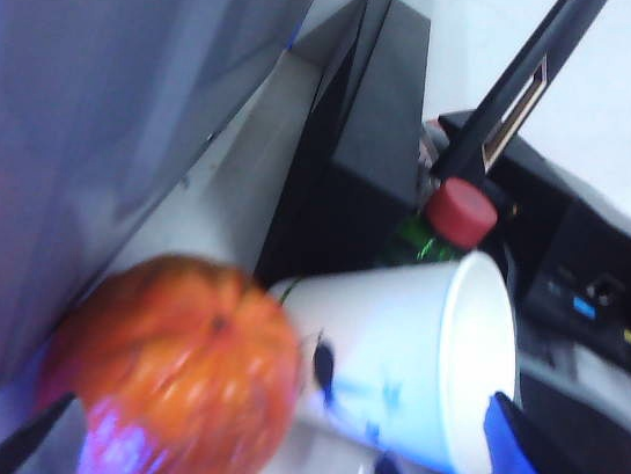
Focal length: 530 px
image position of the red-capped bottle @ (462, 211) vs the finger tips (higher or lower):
Higher
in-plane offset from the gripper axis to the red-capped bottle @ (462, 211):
Right 6.0 centimetres / down 4.0 centimetres
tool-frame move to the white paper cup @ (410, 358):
Right 3.1 centimetres / down 4.5 centimetres / forward 4.9 centimetres
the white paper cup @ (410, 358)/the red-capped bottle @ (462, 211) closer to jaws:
The white paper cup
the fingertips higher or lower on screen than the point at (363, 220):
Lower
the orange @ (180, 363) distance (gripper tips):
5.1 centimetres
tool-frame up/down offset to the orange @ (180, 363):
Down 2.6 centimetres
